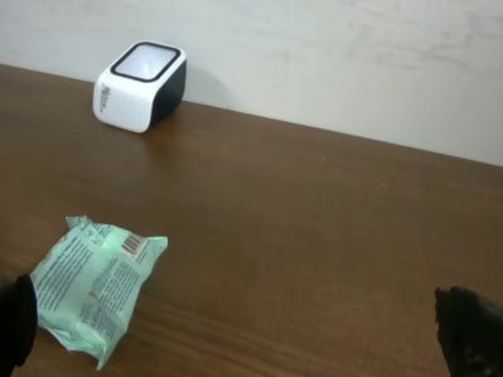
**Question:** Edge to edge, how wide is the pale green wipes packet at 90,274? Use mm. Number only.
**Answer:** 66

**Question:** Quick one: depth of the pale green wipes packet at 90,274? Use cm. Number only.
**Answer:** 27.3

